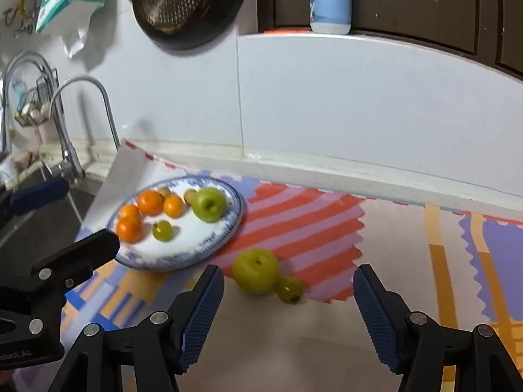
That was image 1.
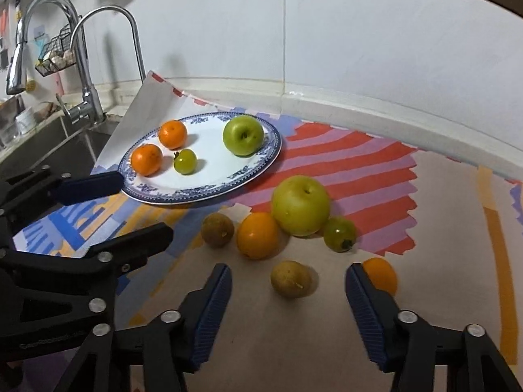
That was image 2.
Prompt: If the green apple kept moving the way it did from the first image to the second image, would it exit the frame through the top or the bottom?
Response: The top.

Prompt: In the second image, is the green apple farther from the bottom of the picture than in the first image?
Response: Yes.

